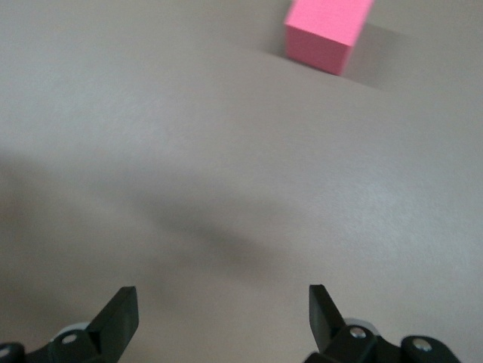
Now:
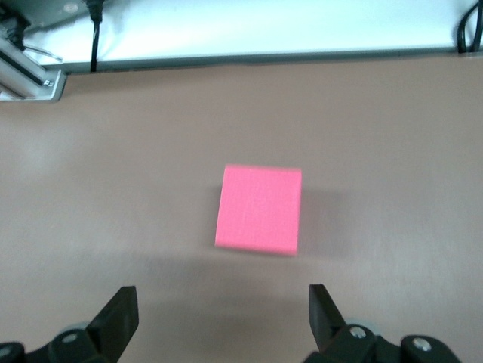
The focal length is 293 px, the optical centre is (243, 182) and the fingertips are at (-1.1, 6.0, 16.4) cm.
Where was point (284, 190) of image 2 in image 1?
out of view
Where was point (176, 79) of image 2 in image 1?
out of view
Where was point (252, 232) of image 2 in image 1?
[319, 20]
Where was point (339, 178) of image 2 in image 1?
[402, 21]
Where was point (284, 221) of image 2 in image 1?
[349, 17]
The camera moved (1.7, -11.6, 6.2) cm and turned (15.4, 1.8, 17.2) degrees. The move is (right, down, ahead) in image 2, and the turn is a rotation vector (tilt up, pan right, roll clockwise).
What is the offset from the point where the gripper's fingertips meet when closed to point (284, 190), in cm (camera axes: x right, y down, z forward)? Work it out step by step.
Match in image 1: out of view, so can't triangulate
Estimated depth ≈ 21.5 cm
Right of the camera = (x - centre x) * depth / focal length = (284 - 243) * 21.5 / 293 = 3.0 cm
Down from the camera = (y - centre y) * depth / focal length = (190 - 182) * 21.5 / 293 = 0.6 cm
Offset = (right, down, depth) - fingertips = (3.0, 0.6, 21.5) - (-1.1, 6.0, 16.4) = (4.1, -5.4, 5.1) cm
Would closing now pinch that exact spot? no
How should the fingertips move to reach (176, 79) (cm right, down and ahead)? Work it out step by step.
Match in image 1: out of view, so can't triangulate
Estimated depth ≈ 33.5 cm
Right of the camera = (x - centre x) * depth / focal length = (176 - 243) * 33.5 / 293 = -7.7 cm
Down from the camera = (y - centre y) * depth / focal length = (79 - 182) * 33.5 / 293 = -11.8 cm
Offset = (right, down, depth) - fingertips = (-7.7, -11.8, 33.5) - (-1.1, 6.0, 16.4) = (-6.6, -17.8, 17.1) cm
Would closing now pinch that exact spot? no
